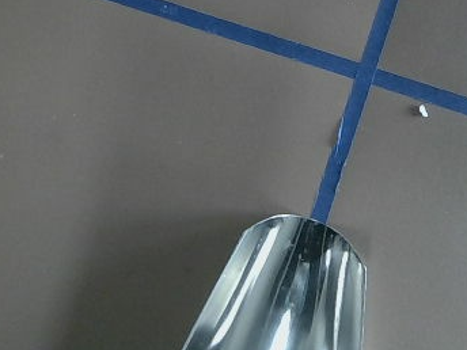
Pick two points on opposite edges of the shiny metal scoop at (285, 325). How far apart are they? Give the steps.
Real size: about 8.8 cm
Edge pixels: (197, 320), (361, 330)
Apparent size = sqrt((361 - 197)^2 + (330 - 320)^2) = 164 px
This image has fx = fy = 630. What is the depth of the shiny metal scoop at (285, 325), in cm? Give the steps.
Depth = focal length * real size / apparent size = 630 * 8.8 / 164 = 33.8 cm
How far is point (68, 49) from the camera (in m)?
0.362
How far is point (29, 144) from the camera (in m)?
0.358
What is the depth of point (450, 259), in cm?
35.5
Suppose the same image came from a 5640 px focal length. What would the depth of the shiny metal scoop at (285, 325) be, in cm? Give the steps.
Depth = focal length * real size / apparent size = 5640 * 8.8 / 164 = 302.6 cm
